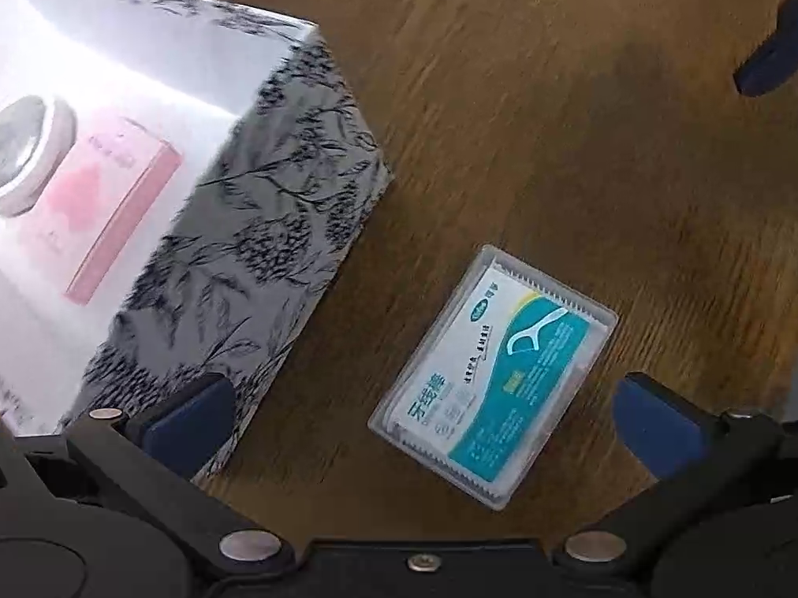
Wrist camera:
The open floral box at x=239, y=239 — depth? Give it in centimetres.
The camera is 17.6 cm from the open floral box at x=239, y=239.

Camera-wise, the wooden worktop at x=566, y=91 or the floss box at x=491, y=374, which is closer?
The floss box is in front.

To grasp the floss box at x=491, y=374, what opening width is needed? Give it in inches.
Best guess: 2.2 in.

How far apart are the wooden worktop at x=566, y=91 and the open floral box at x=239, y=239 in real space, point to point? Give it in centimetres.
Estimated: 16.3 cm.

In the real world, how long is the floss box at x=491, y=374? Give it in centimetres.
Looks like 7.9 cm.

